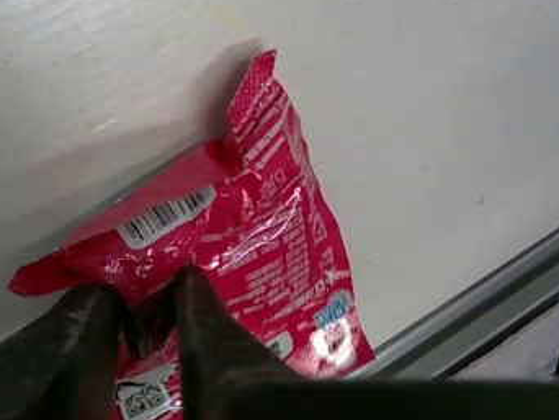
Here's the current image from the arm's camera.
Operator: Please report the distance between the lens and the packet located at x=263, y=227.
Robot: I'd estimate 15.6 cm.
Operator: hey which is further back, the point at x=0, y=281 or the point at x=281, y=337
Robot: The point at x=281, y=337 lies farther out.
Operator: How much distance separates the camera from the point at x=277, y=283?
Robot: About 16.6 cm.
